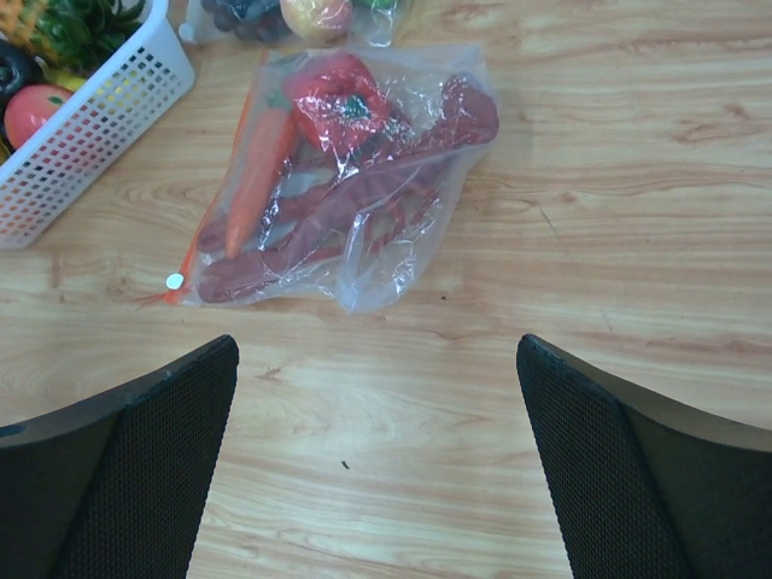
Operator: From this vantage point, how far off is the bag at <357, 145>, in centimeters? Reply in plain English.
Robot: Along the camera's viewing axis, the bag at <357, 145> is 35.9 centimeters out.
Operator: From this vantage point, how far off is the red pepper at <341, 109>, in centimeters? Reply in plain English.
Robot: Along the camera's viewing axis, the red pepper at <341, 109> is 35.6 centimeters out.
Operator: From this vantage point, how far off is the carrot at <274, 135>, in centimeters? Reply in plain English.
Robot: Along the camera's viewing axis, the carrot at <274, 135> is 41.6 centimeters out.
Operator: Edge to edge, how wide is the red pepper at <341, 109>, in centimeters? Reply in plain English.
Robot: The width across the red pepper at <341, 109> works out to 7.0 centimeters.
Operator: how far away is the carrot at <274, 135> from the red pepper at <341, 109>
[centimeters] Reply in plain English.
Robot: Straight-line distance, the red pepper at <341, 109> to the carrot at <274, 135>: 8.9 centimeters.
